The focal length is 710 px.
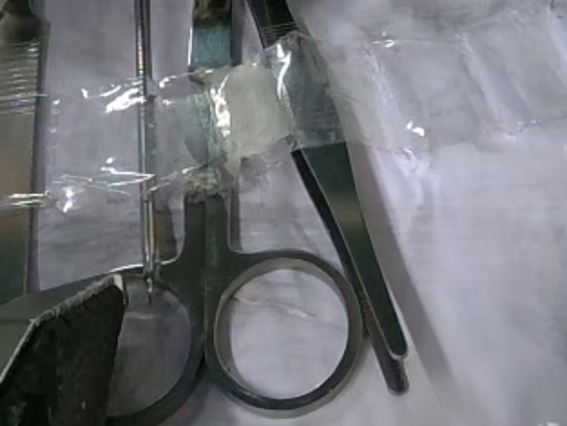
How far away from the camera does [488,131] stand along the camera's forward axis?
0.123 meters

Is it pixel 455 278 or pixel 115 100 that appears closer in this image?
pixel 455 278

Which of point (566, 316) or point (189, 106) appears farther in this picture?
point (189, 106)

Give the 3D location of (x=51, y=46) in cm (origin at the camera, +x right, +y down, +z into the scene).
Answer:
(-4.7, -3.4, 14.9)

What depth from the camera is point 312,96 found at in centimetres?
12.9

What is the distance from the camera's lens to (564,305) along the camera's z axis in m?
0.101

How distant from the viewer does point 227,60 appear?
5.40 inches

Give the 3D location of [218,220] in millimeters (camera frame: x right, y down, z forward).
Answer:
(-10, 1, 114)

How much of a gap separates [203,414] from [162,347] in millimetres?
12

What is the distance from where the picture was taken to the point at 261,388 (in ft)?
0.316

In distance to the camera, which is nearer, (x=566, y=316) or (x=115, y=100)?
(x=566, y=316)

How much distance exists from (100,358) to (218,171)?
0.041 m

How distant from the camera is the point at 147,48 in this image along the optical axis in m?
0.143

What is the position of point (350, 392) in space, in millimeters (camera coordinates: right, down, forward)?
(9, 24, 95)

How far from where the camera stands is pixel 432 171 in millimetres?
118

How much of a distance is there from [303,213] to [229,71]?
0.036m

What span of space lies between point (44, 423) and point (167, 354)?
0.031 m

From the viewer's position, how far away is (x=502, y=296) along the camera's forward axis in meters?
0.103

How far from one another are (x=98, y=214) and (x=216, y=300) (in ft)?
0.081

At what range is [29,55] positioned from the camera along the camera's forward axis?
0.147 meters
